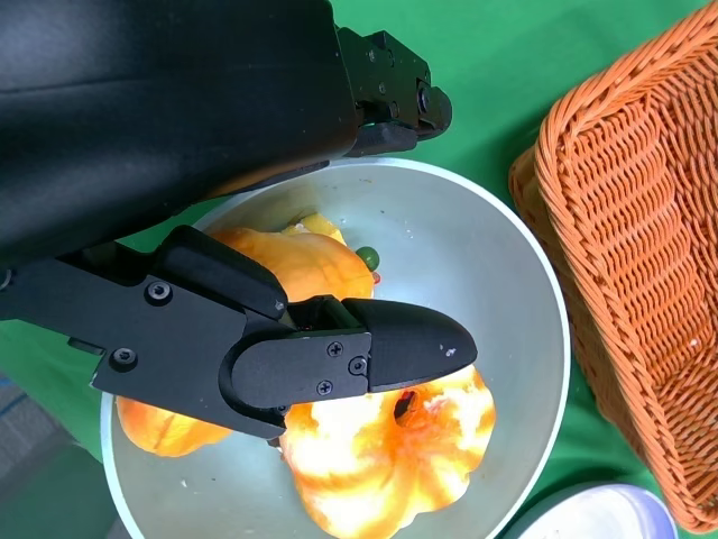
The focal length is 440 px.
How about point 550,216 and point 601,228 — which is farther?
point 601,228

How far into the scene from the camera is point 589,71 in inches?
11.93

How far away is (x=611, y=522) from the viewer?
1.223 ft

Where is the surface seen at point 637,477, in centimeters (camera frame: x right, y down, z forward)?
(23.3, 17.8, 37.3)

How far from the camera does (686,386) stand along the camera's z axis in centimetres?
35.2

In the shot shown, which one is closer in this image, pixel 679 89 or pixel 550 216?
pixel 550 216

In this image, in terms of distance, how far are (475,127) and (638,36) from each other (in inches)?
5.75

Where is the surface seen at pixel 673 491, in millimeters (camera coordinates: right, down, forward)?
(189, 136, 267)

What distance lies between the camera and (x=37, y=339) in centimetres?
22.0

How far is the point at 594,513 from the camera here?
0.363 meters

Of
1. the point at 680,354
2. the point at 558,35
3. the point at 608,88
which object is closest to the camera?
the point at 608,88

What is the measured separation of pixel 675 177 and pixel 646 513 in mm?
283

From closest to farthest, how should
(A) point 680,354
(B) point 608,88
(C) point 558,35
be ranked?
(B) point 608,88
(C) point 558,35
(A) point 680,354

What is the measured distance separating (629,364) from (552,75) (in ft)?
0.635

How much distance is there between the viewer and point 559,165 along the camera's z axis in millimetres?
207

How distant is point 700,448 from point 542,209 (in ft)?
0.740

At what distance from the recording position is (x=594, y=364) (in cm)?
31.0

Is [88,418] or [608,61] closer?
[88,418]

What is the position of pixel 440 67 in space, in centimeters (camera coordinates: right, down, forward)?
(4.5, -12.6, 27.2)

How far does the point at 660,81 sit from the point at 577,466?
0.967 ft

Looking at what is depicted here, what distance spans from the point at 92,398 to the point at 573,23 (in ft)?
1.237

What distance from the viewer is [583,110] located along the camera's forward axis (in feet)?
0.675

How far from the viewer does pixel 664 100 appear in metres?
0.306
